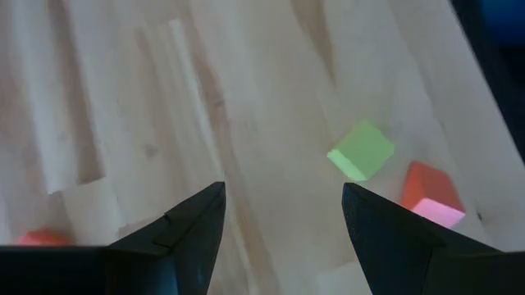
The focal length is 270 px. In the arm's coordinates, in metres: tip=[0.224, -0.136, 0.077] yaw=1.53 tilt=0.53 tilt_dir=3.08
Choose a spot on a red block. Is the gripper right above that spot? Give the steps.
Red block: pixel (431, 199)
Spot straight below the gripper: (277, 197)
Gap right in the image ≈ 0.100 m
Gap up in the image ≈ -0.003 m
Image right, in the arm's axes = (cos(yaw), sin(yaw)) = (cos(1.53), sin(1.53)) = (0.041, 0.999)
Image up, in the arm's axes = (-sin(yaw), cos(yaw)) = (-0.999, 0.041)
Move = gap right × image right + gap up × image up = 0.100 × (0.041, 0.999) + (-0.003) × (-0.999, 0.041) = (0.007, 0.100) m
Goal = tip + move = (0.224, -0.136) + (0.007, 0.100) = (0.231, -0.036) m
Length of the move = √(0.007² + 0.100²) = 0.100 m
Lined up (within 0.02 m)? 0.100 ≥ 0.02, so no
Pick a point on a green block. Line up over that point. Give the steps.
Green block: pixel (359, 155)
Spot straight below the gripper: (277, 197)
Gap right in the image ≈ 0.054 m
Gap up in the image ≈ 0.027 m
Image right, in the arm's axes = (cos(yaw), sin(yaw)) = (cos(1.53), sin(1.53)) = (0.041, 0.999)
Image up, in the arm's axes = (-sin(yaw), cos(yaw)) = (-0.999, 0.041)
Move = gap right × image right + gap up × image up = 0.054 × (0.041, 0.999) + 0.027 × (-0.999, 0.041) = (-0.025, 0.055) m
Goal = tip + move = (0.224, -0.136) + (-0.025, 0.055) = (0.199, -0.081) m
Length of the move = √((-0.025)² + 0.055²) = 0.060 m
Lined up before moving (within 0.02 m)? 0.060 ≥ 0.02, so no
